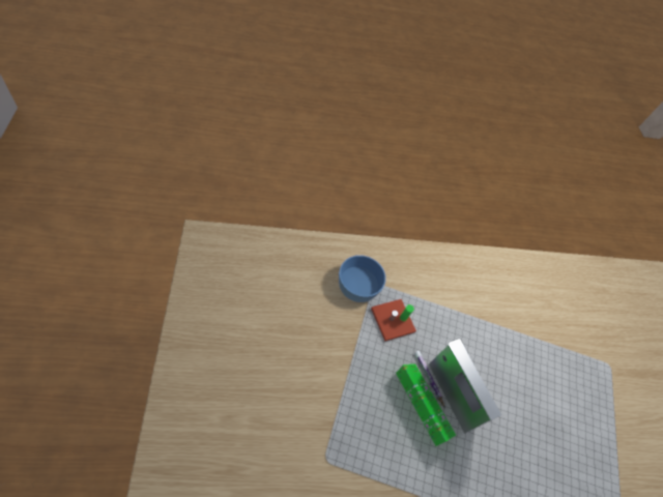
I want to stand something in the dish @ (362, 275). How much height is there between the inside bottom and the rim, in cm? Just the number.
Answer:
3.4
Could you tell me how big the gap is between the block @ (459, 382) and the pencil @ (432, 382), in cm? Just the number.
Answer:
0.7
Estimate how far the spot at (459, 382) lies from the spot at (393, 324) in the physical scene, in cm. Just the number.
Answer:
16.2
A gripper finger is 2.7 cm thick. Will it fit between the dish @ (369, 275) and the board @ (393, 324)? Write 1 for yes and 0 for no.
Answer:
0
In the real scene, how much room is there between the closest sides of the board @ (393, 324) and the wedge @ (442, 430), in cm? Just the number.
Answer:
5.6
